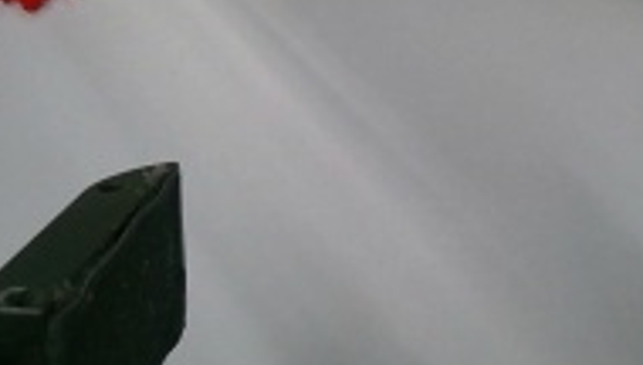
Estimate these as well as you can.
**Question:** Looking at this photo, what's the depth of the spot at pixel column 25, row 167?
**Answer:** 19.7 cm

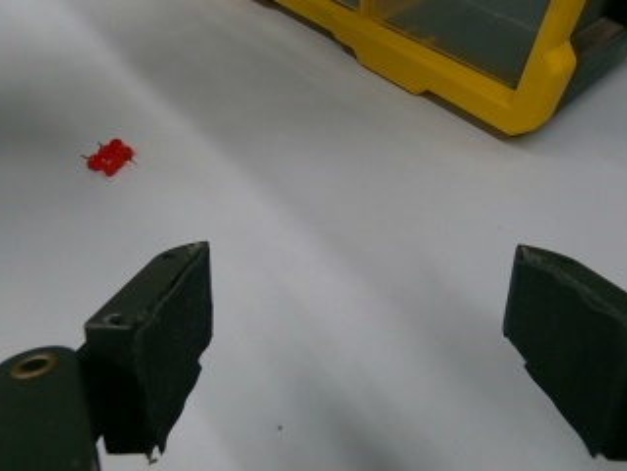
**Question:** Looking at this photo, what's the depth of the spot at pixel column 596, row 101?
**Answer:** 26.0 cm

